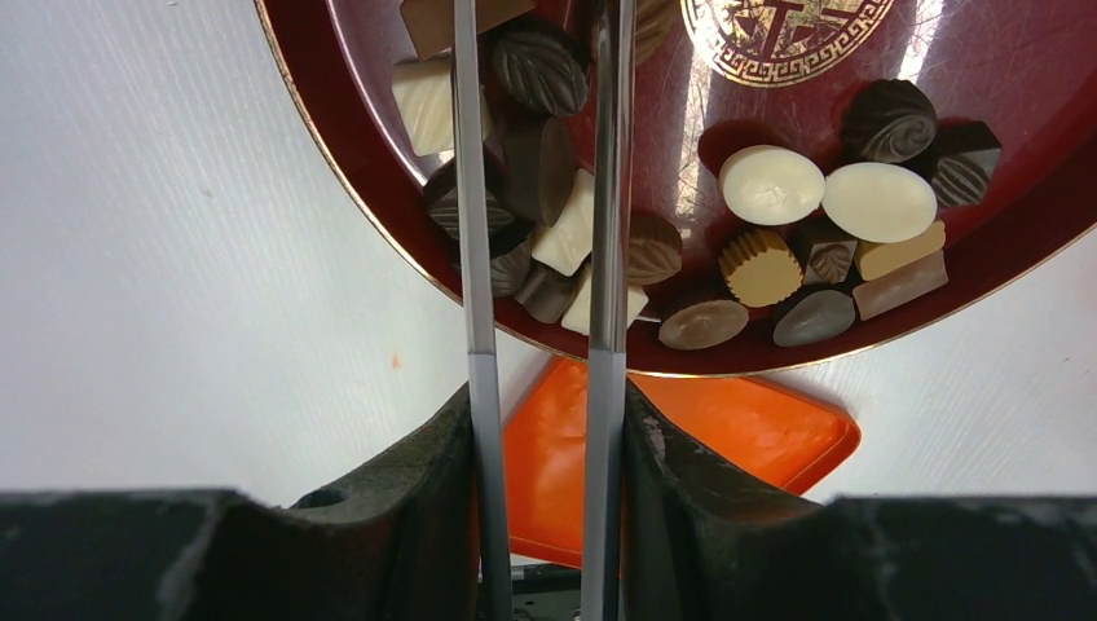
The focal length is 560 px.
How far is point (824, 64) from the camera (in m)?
0.184
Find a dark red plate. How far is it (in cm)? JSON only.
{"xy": [775, 58], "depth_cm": 18.2}
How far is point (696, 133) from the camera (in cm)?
19.6
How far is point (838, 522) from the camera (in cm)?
3.7
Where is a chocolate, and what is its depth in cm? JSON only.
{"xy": [889, 123], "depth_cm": 18.3}
